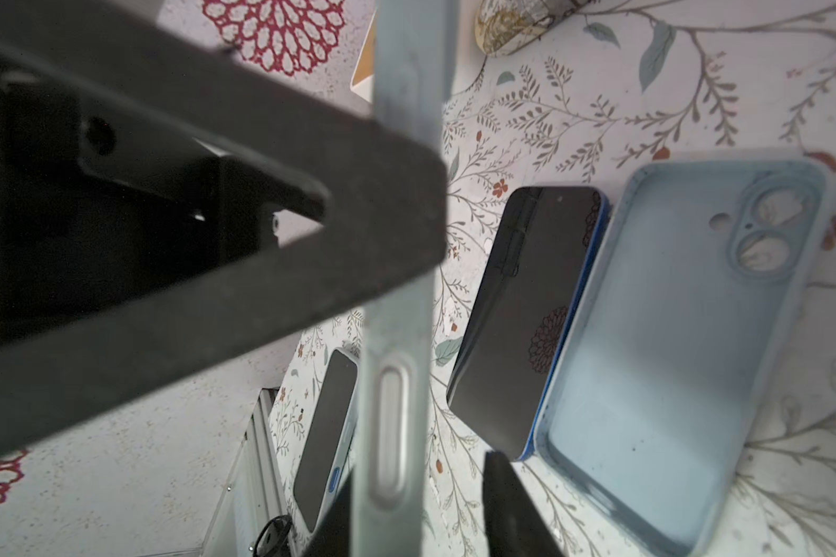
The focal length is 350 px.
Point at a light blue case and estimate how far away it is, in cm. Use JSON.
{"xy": [688, 306], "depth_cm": 15.1}
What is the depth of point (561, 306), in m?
0.189
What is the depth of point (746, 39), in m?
0.163
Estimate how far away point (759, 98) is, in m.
0.153
